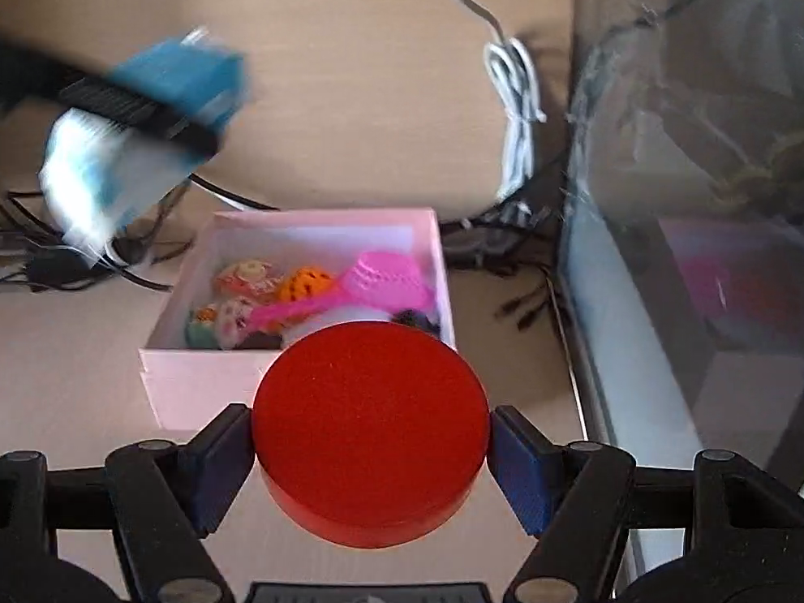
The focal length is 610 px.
(1) Where in the image do you see a pink box, and how far from the camera (in millimeters)? Answer in JSON.
Solution: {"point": [197, 374], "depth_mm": 357}
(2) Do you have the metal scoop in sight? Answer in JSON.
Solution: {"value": false}
(3) Estimate how far from the lens the flat red round disc is. [millimeters] Answer in JSON.
Solution: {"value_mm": 118}
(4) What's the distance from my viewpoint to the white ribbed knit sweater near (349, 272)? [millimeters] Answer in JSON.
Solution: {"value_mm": null}
